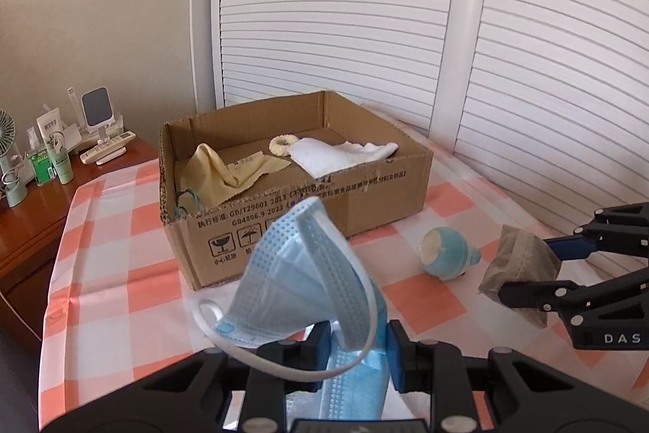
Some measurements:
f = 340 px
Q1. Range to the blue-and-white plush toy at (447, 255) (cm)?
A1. Around 27.7 cm.

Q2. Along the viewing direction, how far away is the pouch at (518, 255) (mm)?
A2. Close to 210 mm.

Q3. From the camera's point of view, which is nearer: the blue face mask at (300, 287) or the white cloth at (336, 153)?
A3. The blue face mask is the nearer one.

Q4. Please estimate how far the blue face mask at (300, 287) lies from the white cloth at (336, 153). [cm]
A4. About 29.1 cm.

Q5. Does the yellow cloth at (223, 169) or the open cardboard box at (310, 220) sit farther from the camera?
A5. The yellow cloth.

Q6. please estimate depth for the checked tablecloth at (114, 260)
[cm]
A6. I'd say 28.6 cm.

